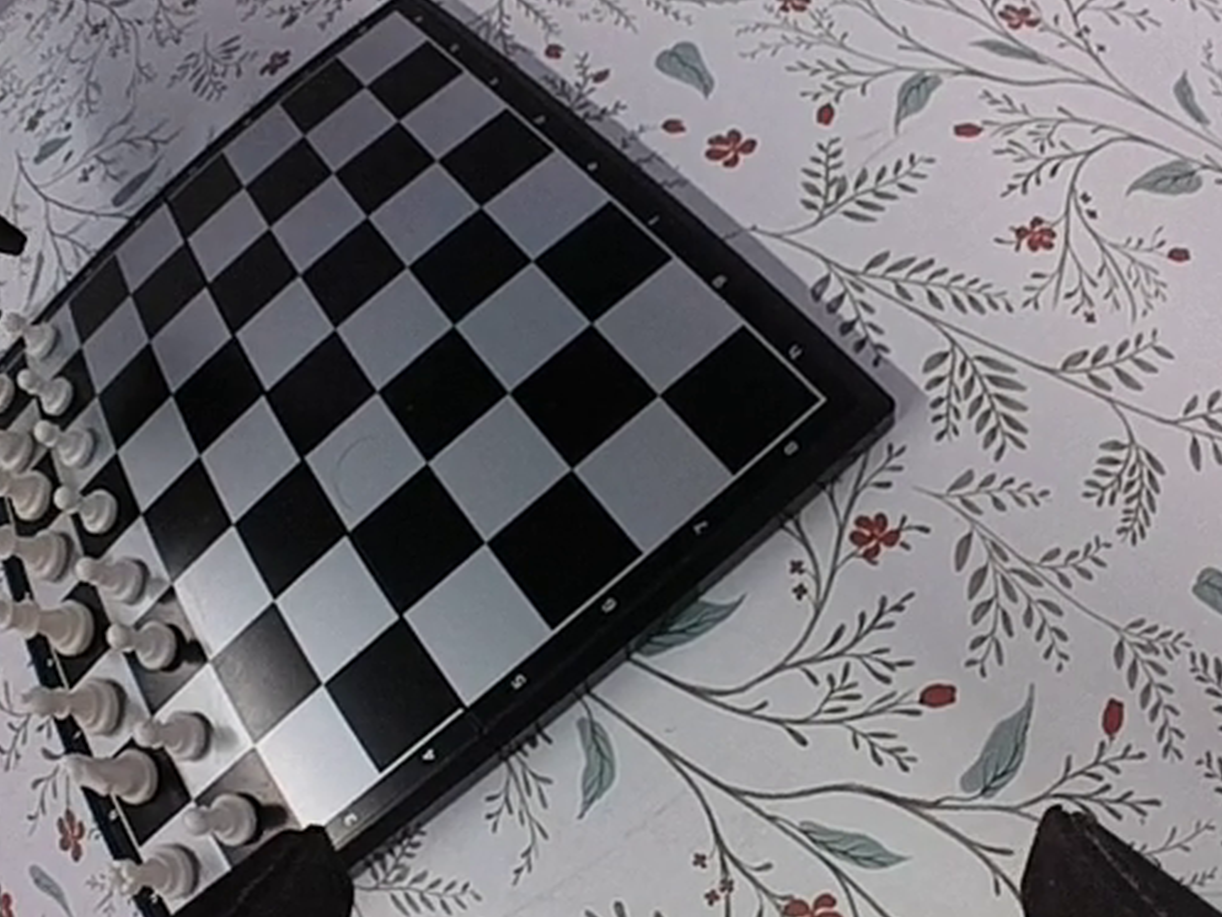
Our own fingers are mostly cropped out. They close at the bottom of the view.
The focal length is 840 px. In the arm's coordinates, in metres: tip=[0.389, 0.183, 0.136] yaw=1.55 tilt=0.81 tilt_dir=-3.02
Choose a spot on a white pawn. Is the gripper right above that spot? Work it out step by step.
White pawn: pixel (94, 701)
Spot straight below the gripper: (748, 811)
Offset right in the image ≈ -0.208 m
Offset up in the image ≈ 0.022 m
Image right, in the arm's axes = (cos(yaw), sin(yaw)) = (cos(1.55), sin(1.55)) = (0.021, 1.000)
Image up, in the arm's axes = (-sin(yaw), cos(yaw)) = (-1.000, 0.021)
Move = offset right × image right + offset up × image up = -0.208 × (0.021, 1.000) + 0.022 × (-1.000, 0.021) = (-0.026, -0.208) m
Goal = tip + move = (0.389, 0.183) + (-0.026, -0.208) = (0.363, -0.025) m
Length of the move = √((-0.026)² + (-0.208)²) = 0.210 m
Lined up (within 0.02 m)? 0.210 ≥ 0.02, so no
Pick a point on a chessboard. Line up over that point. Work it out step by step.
Chessboard: pixel (411, 406)
Spot straight below the gripper: (748, 811)
Offset right in the image ≈ -0.095 m
Offset up in the image ≈ 0.117 m
Image right, in the arm's axes = (cos(yaw), sin(yaw)) = (cos(1.55), sin(1.55)) = (0.021, 1.000)
Image up, in the arm's axes = (-sin(yaw), cos(yaw)) = (-1.000, 0.021)
Move = offset right × image right + offset up × image up = -0.095 × (0.021, 1.000) + 0.117 × (-1.000, 0.021) = (-0.119, -0.093) m
Goal = tip + move = (0.389, 0.183) + (-0.119, -0.093) = (0.270, 0.090) m
Length of the move = √((-0.119)² + (-0.093)²) = 0.151 m
Lined up before the move (within 0.02 m)? 0.151 ≥ 0.02, so no
